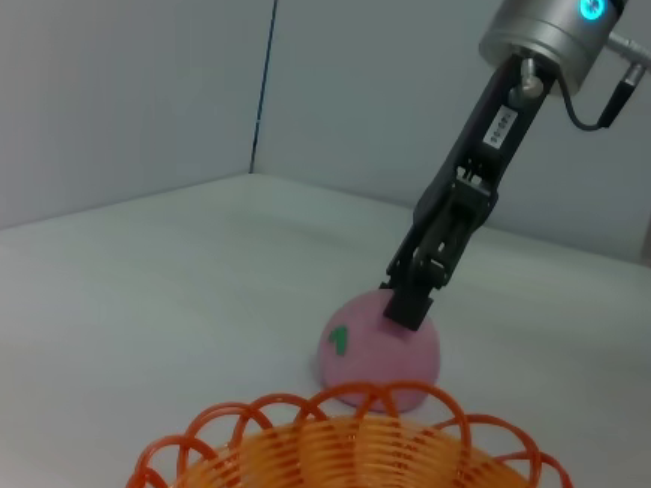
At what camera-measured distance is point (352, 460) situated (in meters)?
0.334

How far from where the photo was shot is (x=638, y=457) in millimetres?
438

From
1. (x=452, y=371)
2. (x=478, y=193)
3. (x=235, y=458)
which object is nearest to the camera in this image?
(x=235, y=458)

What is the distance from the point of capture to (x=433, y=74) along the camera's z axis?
2.663ft

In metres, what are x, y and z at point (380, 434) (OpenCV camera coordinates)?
(0.020, 0.071, 0.342)

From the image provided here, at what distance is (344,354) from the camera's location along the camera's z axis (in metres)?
0.425

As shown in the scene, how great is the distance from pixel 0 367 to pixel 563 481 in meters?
0.247

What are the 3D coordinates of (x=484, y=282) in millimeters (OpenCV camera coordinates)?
(114, 28, 670)

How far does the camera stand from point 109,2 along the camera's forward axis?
0.628 m

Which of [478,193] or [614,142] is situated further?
[614,142]

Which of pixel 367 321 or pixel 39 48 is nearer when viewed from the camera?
pixel 367 321

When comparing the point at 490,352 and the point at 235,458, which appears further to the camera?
the point at 490,352

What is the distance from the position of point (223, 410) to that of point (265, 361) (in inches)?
6.39

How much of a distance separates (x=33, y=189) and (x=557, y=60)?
1.177 ft

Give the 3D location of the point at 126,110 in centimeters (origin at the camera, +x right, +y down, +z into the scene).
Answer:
(-15.0, -10.1, 68.0)

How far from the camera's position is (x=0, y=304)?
482 mm

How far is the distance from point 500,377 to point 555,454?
3.09 inches

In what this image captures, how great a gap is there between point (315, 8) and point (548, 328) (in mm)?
388

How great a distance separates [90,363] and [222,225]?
280 mm

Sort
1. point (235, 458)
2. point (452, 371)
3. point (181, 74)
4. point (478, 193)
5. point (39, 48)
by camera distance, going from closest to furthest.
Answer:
point (235, 458) < point (478, 193) < point (452, 371) < point (39, 48) < point (181, 74)

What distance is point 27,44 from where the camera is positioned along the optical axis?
56.9cm

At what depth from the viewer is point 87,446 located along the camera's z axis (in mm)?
360

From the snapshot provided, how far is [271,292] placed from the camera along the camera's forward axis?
0.569 meters
